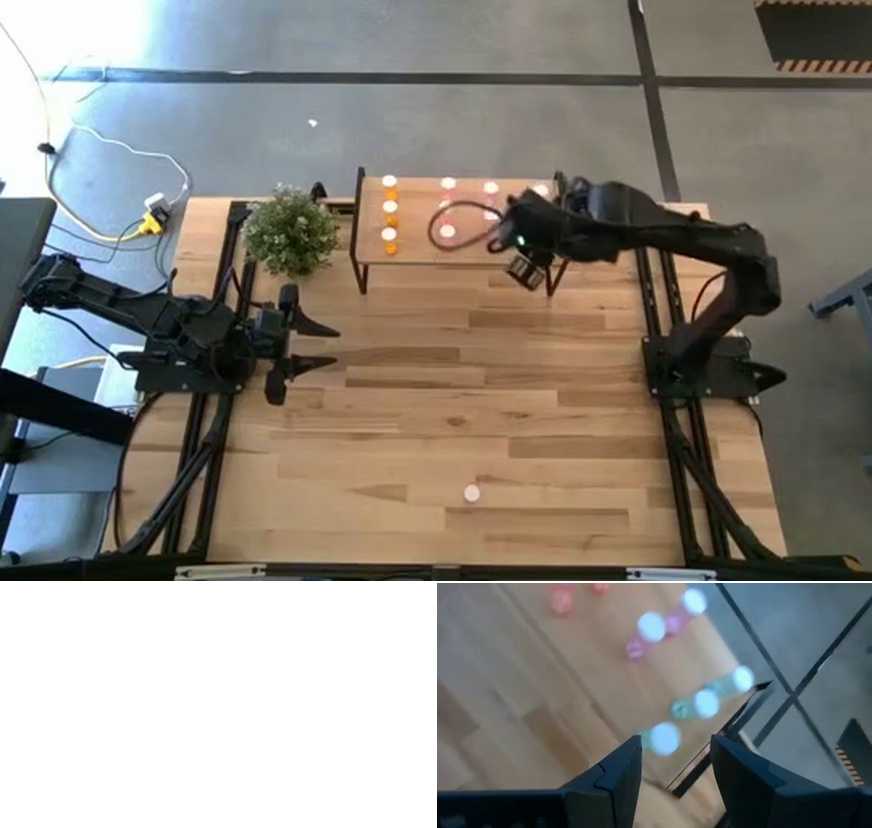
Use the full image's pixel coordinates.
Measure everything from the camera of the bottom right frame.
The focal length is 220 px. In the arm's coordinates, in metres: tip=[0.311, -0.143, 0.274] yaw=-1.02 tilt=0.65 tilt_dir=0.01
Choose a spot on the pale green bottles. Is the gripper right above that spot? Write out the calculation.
Pale green bottles: pixel (661, 738)
Where the gripper would land: (603, 746)
Error right in the image ≈ 0.022 m
Error up in the image ≈ 0.005 m
Image right, in the arm's axes = (cos(yaw), sin(yaw)) = (cos(-1.02), sin(-1.02)) = (0.523, -0.852)
Image up, in the arm's axes = (-sin(yaw), cos(yaw)) = (0.852, 0.523)
Move = error right × image right + error up × image up = 0.022 × (0.523, -0.852) + 0.005 × (0.852, 0.523) = (0.016, -0.016) m
Target = tip + move = (0.311, -0.143) + (0.016, -0.016) = (0.327, -0.159) m
Distance to move = √(0.016² + (-0.016)²) = 0.023 m
Lined up (within 0.02 m)? 0.023 ≥ 0.02, so no
